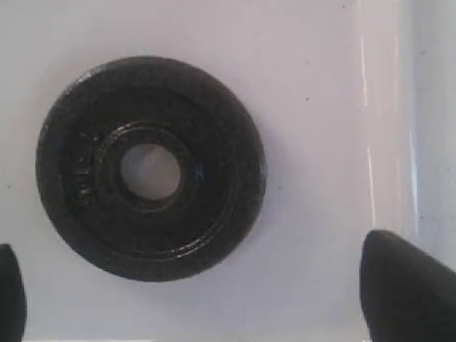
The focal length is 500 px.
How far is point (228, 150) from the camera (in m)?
0.196
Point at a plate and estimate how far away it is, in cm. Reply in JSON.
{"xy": [216, 208], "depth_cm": 19.9}
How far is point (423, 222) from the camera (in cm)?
21.0
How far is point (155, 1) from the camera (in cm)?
20.6
